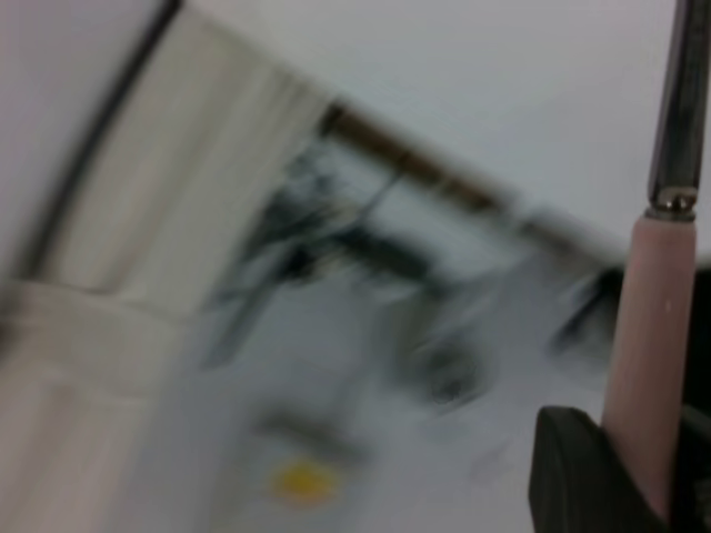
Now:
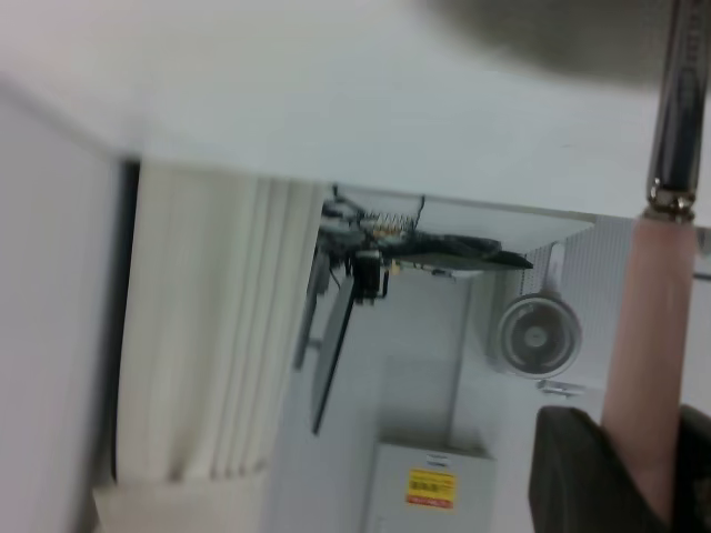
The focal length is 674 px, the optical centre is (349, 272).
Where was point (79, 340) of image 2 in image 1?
[74, 133]
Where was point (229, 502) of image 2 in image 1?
[146, 335]
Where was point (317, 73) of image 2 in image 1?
out of view
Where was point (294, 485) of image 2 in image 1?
[153, 436]
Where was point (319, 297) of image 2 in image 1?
[253, 258]
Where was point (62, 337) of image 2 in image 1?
[66, 118]
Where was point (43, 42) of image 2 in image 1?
out of view
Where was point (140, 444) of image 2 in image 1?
[89, 249]
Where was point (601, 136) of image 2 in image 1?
[594, 93]
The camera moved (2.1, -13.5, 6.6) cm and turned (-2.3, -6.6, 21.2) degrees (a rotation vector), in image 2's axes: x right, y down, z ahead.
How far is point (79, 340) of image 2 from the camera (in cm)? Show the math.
Match in image 1: (74, 133)
Lens distortion: small
Corrected for the turn = (74, 133) rotated by (2.3, 6.6, -21.2) degrees = (123, 203)
Disparity in y = 203 − 340 = -137 px
Pixels from centre = 203 − 272 = -69 px
Depth = (focal length × move down − pixels from centre × move ahead) ÷ disparity = (674 × (-13.5) − (-69) × 6.6) ÷ (-137) = (-9099 − (-455.4)) ÷ (-137) = -8643.6 ÷ (-137) = 63.1 cm
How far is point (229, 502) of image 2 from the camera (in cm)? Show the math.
Match in image 1: (146, 335)
Lens distortion: small
Corrected for the turn = (146, 335) rotated by (2.3, 6.6, -21.2) degrees = (257, 360)
Disparity in y = 360 − 502 = -142 px
Pixels from centre = 360 − 272 = 88 px
Depth = (focal length × move down − pixels from centre × move ahead) ÷ disparity = (674 × (-13.5) − 88 × 6.6) ÷ (-142) = (-9099 − 580.8) ÷ (-142) = -9679.8 ÷ (-142) = 68.2 cm
